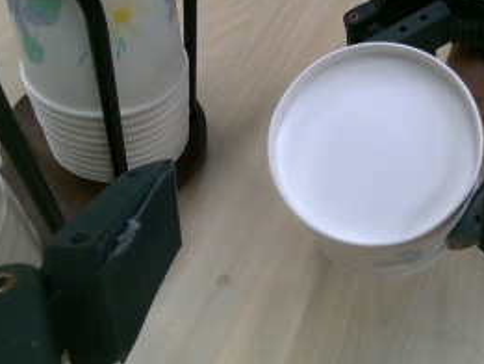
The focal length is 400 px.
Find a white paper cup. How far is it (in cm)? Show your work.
Pixel: (377, 125)
Endpoints: (277, 106), (466, 200)
Apparent span = sqrt((466 - 277)**2 + (200 - 106)**2) = 211 px
Real span ~ 5.3 cm
Distance = focal length * real span / apparent span = 400 * 5.3 / 211 = 10.0 cm
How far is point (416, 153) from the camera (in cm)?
10.0
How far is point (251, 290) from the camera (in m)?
0.198
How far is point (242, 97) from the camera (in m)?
0.280
